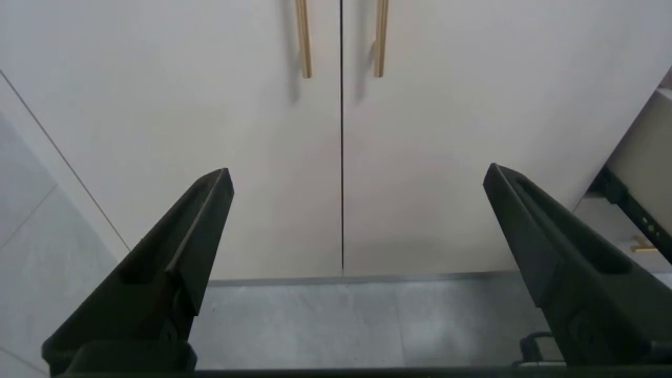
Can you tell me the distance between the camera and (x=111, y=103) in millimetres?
387

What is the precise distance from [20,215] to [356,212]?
17.13 inches

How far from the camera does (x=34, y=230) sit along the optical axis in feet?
1.48

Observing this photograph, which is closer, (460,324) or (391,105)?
(391,105)

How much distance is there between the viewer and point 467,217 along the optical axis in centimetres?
52.3

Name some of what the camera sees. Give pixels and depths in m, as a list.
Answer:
- cupboard doors (441,158): 0.441 m

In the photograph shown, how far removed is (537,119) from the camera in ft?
1.32

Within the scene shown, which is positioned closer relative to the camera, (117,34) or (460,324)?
(117,34)

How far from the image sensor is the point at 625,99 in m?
0.39

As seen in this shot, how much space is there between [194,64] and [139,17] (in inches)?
2.41

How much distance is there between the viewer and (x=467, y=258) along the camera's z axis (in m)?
0.59

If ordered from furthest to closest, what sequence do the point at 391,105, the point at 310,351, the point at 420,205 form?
the point at 310,351 → the point at 420,205 → the point at 391,105

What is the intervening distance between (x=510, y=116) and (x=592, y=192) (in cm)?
22.0

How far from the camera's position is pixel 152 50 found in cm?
34.5

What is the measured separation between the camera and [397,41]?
0.34 metres

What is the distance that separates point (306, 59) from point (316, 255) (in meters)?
0.34

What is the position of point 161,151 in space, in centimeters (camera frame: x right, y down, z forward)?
(-21.8, -5.2, 43.2)

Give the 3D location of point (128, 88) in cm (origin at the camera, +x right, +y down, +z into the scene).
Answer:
(-22.5, -11.4, 37.4)
